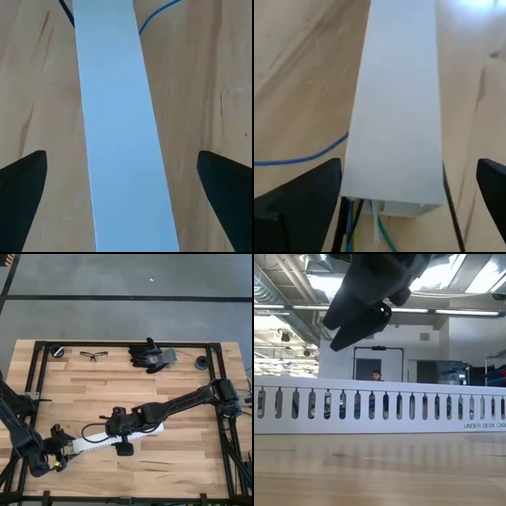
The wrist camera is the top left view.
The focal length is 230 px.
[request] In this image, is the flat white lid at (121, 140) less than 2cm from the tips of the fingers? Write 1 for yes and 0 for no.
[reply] 0
